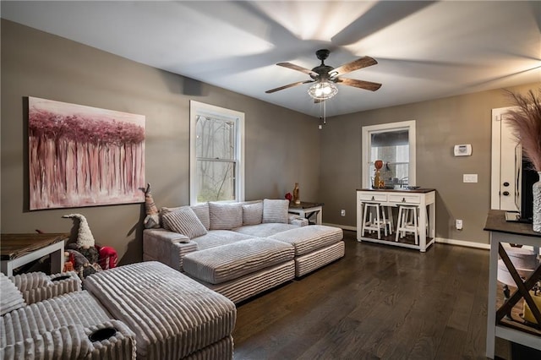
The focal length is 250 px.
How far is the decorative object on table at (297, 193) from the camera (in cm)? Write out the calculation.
Opposite edges: (295, 183), (297, 204)
Real size ≈ 40.3 cm
Size in the image = √((297 - 295)² + (204 - 183)²) = 21 px
Distance = focal length × real size / size in the image = 250 × 40.3 / 21 = 479.8 cm
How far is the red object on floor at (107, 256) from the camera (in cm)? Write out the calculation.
Opposite edges: (107, 246), (107, 269)
Real size ≈ 24.4 cm
Size in the image = 269 - 246 = 23 px
Distance = focal length × real size / size in the image = 250 × 24.4 / 23 = 265.2 cm
